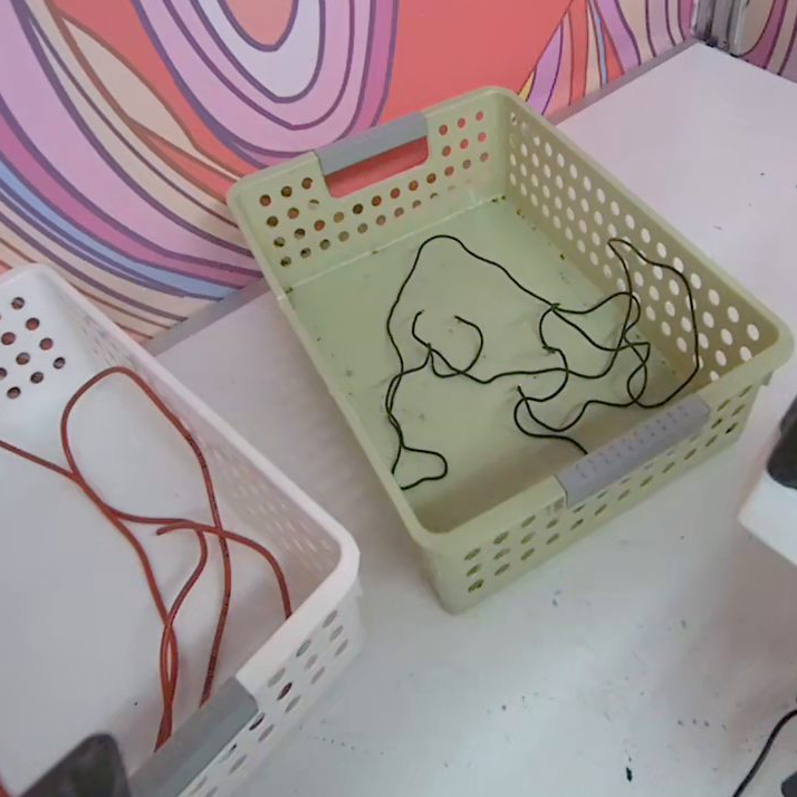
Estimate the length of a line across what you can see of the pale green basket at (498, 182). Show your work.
Real size ~ 22.4 cm
Edges: (338, 402), (668, 223)
Size in the image = sqrt((668 - 338)**2 + (402 - 223)**2) = 375 px
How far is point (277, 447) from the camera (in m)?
0.451
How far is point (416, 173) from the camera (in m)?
0.541
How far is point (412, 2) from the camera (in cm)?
55.6
